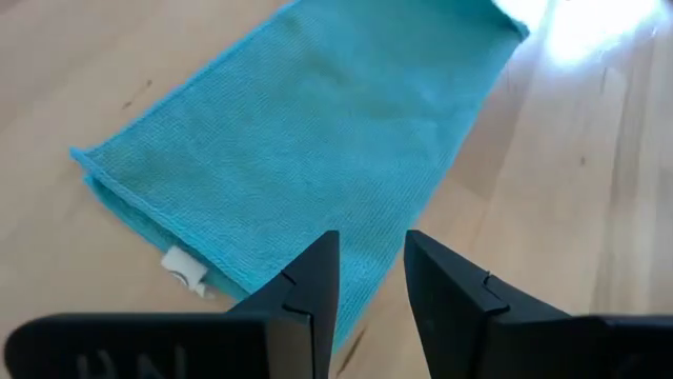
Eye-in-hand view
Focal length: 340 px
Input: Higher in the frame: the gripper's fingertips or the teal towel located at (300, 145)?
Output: The teal towel located at (300, 145)
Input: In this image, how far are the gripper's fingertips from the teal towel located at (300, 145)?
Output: About 0.11 m
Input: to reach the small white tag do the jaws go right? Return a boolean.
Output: False
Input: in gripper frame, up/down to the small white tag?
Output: Down: 0.03 m
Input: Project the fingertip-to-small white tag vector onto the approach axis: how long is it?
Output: About 0.04 m
